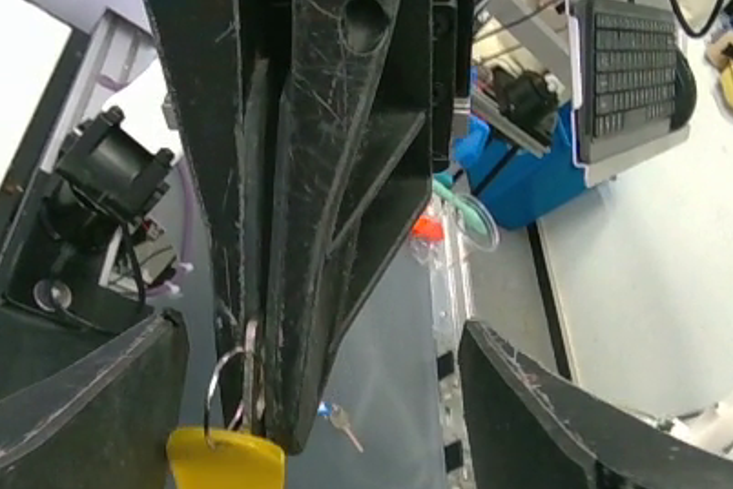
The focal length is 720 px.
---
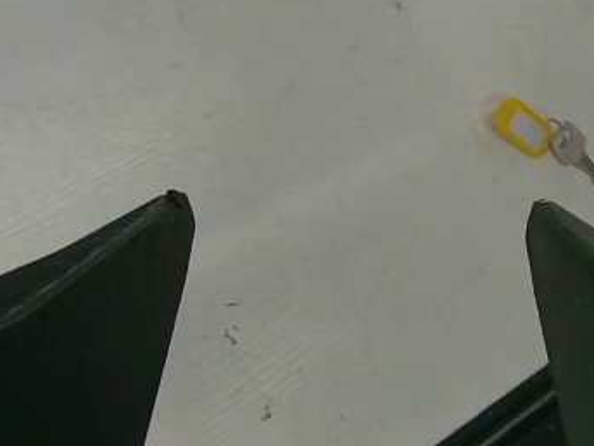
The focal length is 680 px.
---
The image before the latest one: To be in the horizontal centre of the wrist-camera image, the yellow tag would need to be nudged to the right.
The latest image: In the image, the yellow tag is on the right.
